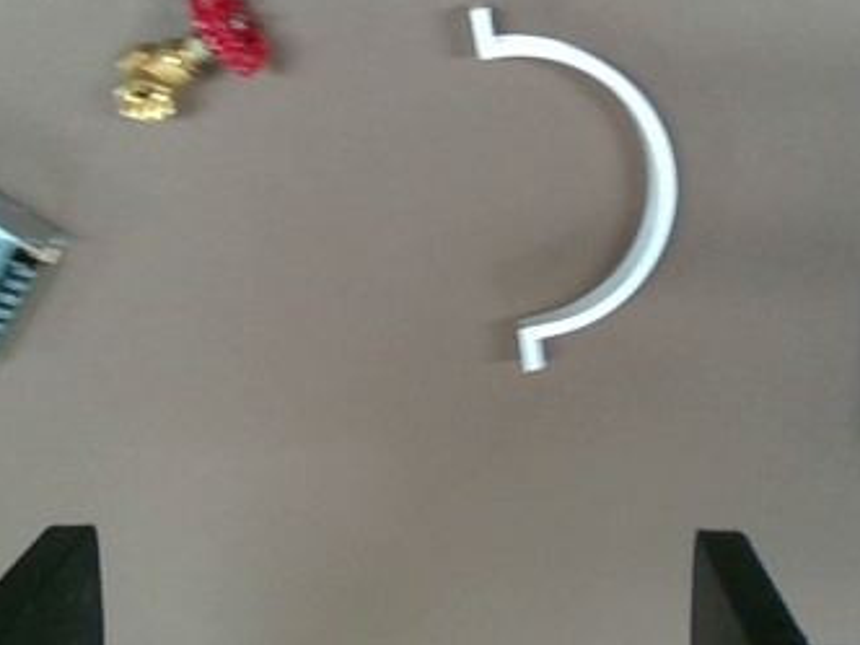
the white curved strip at (625, 278) distance (gripper tips)	15.3 inches.
